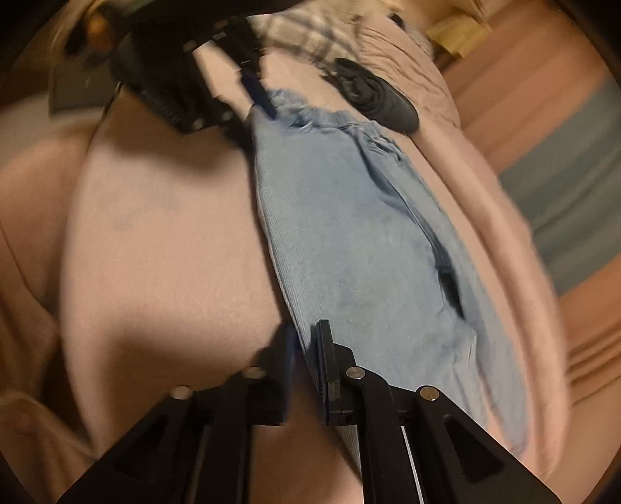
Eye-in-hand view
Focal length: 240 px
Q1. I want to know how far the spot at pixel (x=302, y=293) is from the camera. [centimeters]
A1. 13.9 cm

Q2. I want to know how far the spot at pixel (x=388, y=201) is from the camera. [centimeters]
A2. 23.4 cm

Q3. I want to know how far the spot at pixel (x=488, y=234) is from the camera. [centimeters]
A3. 38.4 cm

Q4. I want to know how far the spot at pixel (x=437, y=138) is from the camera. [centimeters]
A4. 42.5 cm

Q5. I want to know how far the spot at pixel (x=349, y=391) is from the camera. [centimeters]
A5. 7.4 cm

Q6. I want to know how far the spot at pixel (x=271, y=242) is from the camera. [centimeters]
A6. 14.5 cm

